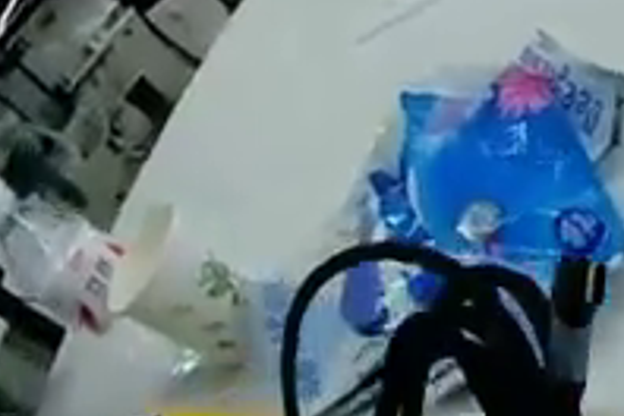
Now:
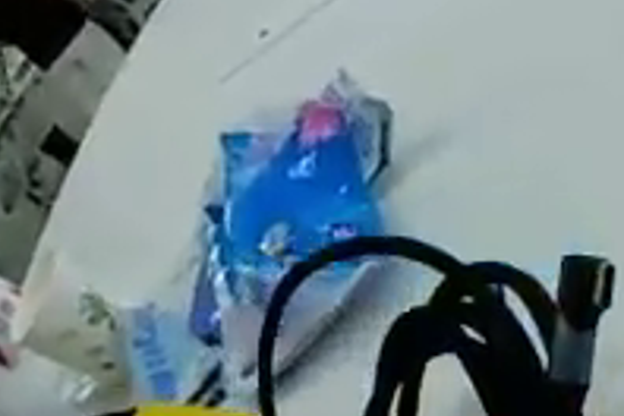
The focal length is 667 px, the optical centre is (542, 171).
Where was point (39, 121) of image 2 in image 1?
[126, 71]
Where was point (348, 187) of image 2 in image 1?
[565, 166]
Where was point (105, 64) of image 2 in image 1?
[205, 19]
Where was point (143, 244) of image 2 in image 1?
[264, 215]
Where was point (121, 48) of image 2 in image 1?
[223, 5]
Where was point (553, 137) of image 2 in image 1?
out of view
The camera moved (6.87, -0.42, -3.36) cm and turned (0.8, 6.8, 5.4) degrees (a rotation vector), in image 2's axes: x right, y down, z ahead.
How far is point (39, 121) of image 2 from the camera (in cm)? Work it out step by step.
Same point in image 1: (126, 71)
Lens distortion: too large to triangulate
Depth by eye ≈ 343.7 cm
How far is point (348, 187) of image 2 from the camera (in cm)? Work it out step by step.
Same point in image 1: (565, 166)
Lens distortion: too large to triangulate
Depth by eye ≈ 29.6 cm
